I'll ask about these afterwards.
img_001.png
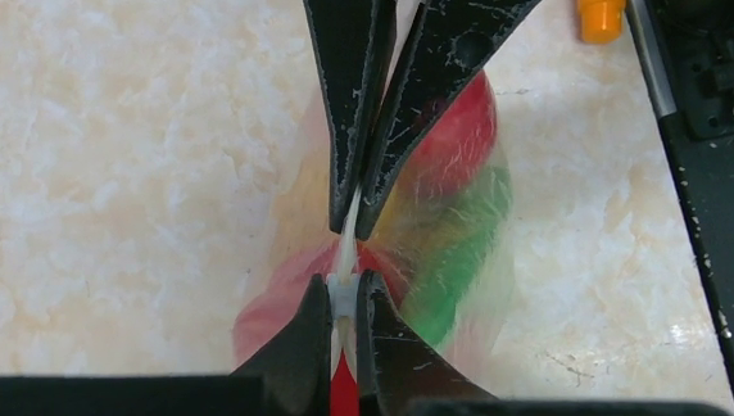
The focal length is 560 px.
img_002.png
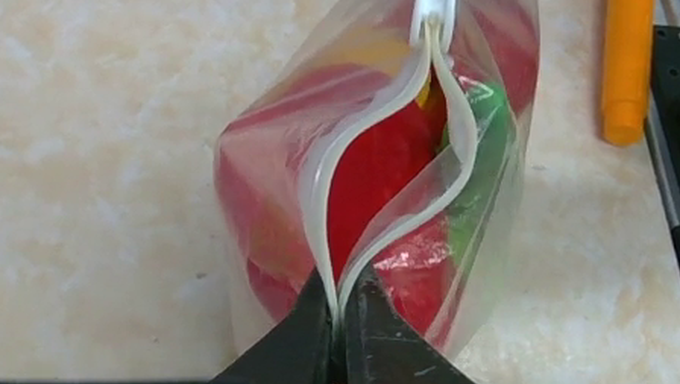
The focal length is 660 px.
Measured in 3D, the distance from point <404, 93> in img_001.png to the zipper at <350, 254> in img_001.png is 0.046 m.
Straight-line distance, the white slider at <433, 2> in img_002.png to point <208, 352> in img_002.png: 0.255 m.
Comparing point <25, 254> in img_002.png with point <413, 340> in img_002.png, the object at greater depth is point <25, 254> in img_002.png.
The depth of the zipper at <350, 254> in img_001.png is 0.148 m.
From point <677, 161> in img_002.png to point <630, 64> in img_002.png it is 0.077 m.
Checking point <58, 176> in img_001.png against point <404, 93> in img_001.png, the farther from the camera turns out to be point <58, 176> in img_001.png.
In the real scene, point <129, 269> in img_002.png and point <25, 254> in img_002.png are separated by 0.061 m, point to point.
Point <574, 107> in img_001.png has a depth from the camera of 0.400 m.
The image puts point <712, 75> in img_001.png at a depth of 0.376 m.
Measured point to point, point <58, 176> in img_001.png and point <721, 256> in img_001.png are 0.487 m apart.
